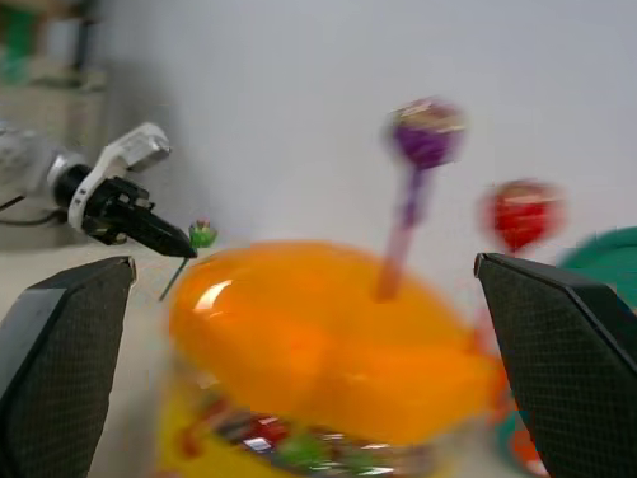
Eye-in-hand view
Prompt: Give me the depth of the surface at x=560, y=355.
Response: about 76 millimeters

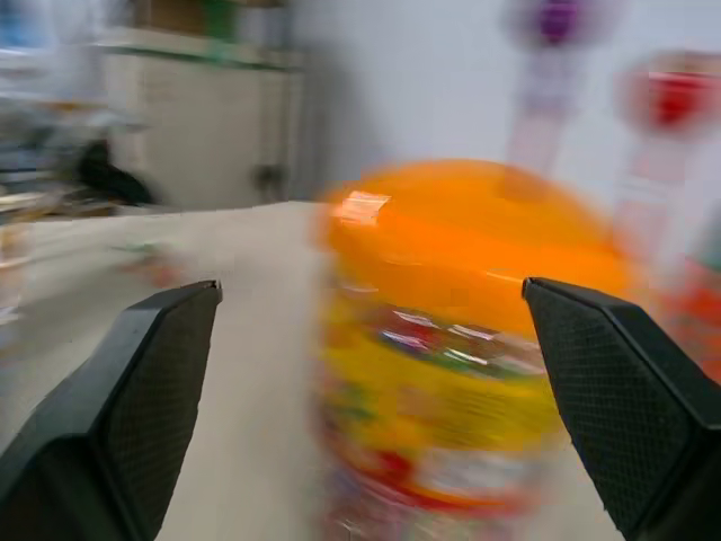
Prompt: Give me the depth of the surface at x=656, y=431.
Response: about 61 millimeters

